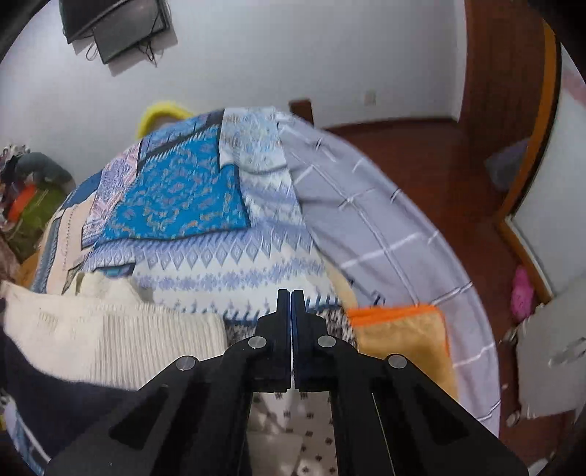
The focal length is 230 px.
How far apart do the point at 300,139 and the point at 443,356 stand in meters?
0.409

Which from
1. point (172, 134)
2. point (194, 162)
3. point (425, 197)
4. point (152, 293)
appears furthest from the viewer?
point (425, 197)

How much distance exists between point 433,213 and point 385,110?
0.896 meters

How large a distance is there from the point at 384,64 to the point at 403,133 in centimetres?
50.8

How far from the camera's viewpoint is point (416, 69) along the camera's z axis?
1.009 m

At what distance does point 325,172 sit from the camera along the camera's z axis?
33.1 centimetres

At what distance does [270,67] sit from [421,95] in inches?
43.73

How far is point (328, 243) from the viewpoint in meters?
0.286

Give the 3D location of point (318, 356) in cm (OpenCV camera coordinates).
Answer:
(1.2, 4.2, 7.6)

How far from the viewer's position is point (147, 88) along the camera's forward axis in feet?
2.829

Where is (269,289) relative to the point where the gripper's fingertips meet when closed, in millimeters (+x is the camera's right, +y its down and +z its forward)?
(-18, 11, 101)

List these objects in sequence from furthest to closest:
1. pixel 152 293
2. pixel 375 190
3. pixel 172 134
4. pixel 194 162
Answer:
pixel 172 134
pixel 194 162
pixel 375 190
pixel 152 293

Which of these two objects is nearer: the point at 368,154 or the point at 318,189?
the point at 318,189

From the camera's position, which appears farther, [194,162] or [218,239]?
[194,162]

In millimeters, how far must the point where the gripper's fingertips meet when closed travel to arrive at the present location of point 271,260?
119

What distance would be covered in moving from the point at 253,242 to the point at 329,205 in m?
0.118

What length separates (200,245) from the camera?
10.50 inches

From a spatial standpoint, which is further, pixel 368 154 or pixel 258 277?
pixel 368 154

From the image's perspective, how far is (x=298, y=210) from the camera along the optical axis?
0.320 metres

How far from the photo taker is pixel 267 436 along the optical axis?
143 millimetres

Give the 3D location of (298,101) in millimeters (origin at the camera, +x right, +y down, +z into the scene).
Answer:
(39, -451, 620)

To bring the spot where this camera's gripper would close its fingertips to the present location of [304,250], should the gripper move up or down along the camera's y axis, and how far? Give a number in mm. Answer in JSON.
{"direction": "up", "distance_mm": 28}

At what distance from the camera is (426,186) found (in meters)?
0.967

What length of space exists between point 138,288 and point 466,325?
1.217ft

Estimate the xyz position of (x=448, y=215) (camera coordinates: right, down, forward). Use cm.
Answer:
(74.4, -12.6, 84.0)

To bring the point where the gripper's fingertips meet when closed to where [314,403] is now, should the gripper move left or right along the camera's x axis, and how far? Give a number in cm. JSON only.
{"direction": "right", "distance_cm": 2.3}

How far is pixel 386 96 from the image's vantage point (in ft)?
3.900
